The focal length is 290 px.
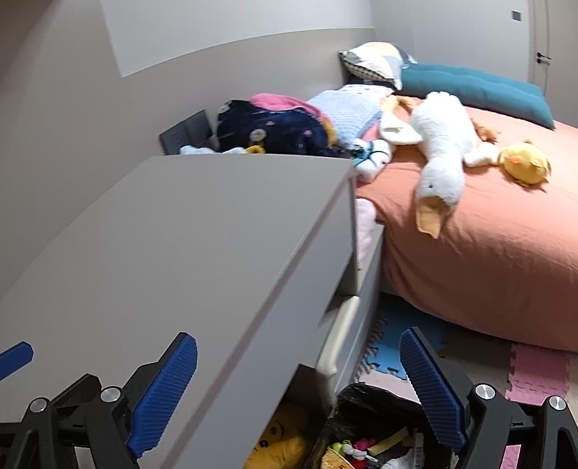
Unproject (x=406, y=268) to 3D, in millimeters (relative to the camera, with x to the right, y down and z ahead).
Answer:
(354, 97, 810)

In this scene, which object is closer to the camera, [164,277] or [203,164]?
[164,277]

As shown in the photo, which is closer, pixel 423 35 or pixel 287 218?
pixel 287 218

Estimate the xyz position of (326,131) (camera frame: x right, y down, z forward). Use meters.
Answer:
(0.091, -0.255, 0.670)

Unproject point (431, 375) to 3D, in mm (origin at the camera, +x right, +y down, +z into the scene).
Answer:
(49, 48, 81)

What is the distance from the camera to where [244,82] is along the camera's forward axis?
2.830 ft

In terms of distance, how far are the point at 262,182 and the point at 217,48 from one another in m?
0.61

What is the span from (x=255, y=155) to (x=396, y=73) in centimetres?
155.4

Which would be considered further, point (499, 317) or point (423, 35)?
point (423, 35)

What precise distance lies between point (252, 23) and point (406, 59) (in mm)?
1382

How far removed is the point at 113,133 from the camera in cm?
52.2

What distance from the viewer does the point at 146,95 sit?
0.57 metres

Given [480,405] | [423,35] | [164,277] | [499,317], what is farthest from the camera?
[423,35]

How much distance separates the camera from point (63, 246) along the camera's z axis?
16.03 inches

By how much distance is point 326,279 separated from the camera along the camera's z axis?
39.7 cm

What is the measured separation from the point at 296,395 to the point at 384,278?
1.541ft

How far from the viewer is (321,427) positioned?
702mm

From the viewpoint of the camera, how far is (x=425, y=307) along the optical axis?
0.86m

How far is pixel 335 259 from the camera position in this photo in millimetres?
422

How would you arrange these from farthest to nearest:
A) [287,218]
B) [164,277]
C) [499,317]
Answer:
[499,317] → [287,218] → [164,277]

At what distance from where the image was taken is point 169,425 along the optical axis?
16.5cm

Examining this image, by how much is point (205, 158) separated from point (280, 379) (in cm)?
41.4

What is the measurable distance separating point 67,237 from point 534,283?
1.16 meters
